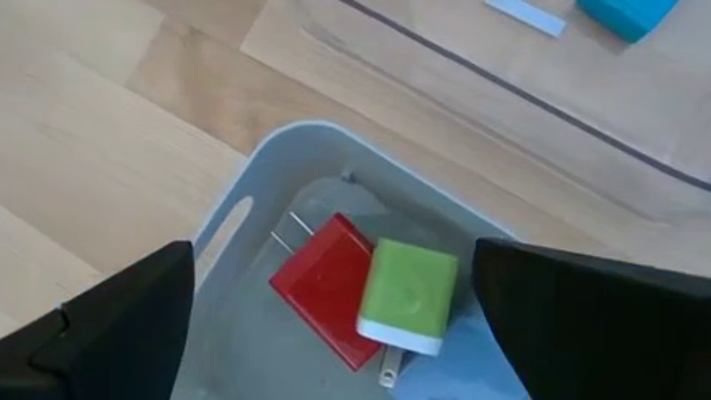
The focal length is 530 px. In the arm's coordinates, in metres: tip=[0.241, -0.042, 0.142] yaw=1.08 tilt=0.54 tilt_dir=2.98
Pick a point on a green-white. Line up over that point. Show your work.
Green-white: at (406, 289)
Where the gripper would land: (366, 259)
Error right in the image ≈ 0.015 m
Error up in the image ≈ -0.011 m
Image right, in the arm's axes = (cos(yaw), sin(yaw)) = (cos(1.08), sin(1.08)) = (0.471, 0.882)
Image up, in the arm's axes = (-sin(yaw), cos(yaw)) = (-0.882, 0.471)
Move = error right × image right + error up × image up = 0.015 × (0.471, 0.882) + (-0.011) × (-0.882, 0.471) = (0.017, 0.008) m
New position = tip + move = (0.241, -0.042) + (0.017, 0.008) = (0.258, -0.034) m
Distance to move = √(0.017² + 0.008²) = 0.019 m
Lined up before moving (within 0.02 m)? 0.019 < 0.02, so yes
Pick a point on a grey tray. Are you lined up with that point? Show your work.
Grey tray: at (259, 193)
Where the gripper would land: (366, 259)
Error right in the image ≈ -0.045 m
Error up in the image ≈ 0.027 m
Image right, in the arm's axes = (cos(yaw), sin(yaw)) = (cos(1.08), sin(1.08)) = (0.471, 0.882)
Image up, in the arm's axes = (-sin(yaw), cos(yaw)) = (-0.882, 0.471)
Move = error right × image right + error up × image up = -0.045 × (0.471, 0.882) + 0.027 × (-0.882, 0.471) = (-0.045, -0.027) m
New position = tip + move = (0.241, -0.042) + (-0.045, -0.027) = (0.196, -0.069) m
Distance to move = √((-0.045)² + (-0.027)²) = 0.052 m
Lined up (within 0.02 m)? 0.052 ≥ 0.02, so no
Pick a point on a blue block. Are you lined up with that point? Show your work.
Blue block: at (456, 397)
Where the gripper would land: (366, 259)
Error right in the image ≈ 0.035 m
Error up in the image ≈ -0.057 m
Image right, in the arm's axes = (cos(yaw), sin(yaw)) = (cos(1.08), sin(1.08)) = (0.471, 0.882)
Image up, in the arm's axes = (-sin(yaw), cos(yaw)) = (-0.882, 0.471)
Move = error right × image right + error up × image up = 0.035 × (0.471, 0.882) + (-0.057) × (-0.882, 0.471) = (0.067, 0.004) m
New position = tip + move = (0.241, -0.042) + (0.067, 0.004) = (0.308, -0.038) m
Distance to move = √(0.067² + 0.004²) = 0.067 m
Lined up (within 0.02 m)? 0.067 ≥ 0.02, so no
